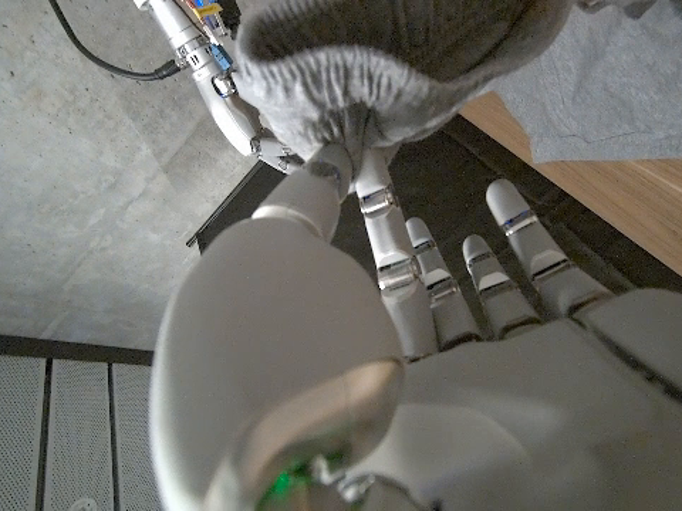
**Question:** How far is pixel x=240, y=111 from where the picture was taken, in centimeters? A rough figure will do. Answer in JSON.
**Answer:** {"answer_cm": 43}

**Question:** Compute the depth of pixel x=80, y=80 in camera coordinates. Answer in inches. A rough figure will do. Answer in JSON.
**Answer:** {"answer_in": 35}

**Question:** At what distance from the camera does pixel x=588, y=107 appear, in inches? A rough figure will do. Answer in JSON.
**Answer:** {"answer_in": 14}

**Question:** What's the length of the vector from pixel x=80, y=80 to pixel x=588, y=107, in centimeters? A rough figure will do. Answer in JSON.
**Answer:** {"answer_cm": 110}

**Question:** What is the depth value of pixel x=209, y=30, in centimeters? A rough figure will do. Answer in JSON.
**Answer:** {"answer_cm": 40}

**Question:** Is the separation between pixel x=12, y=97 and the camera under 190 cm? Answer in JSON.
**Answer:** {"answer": true}

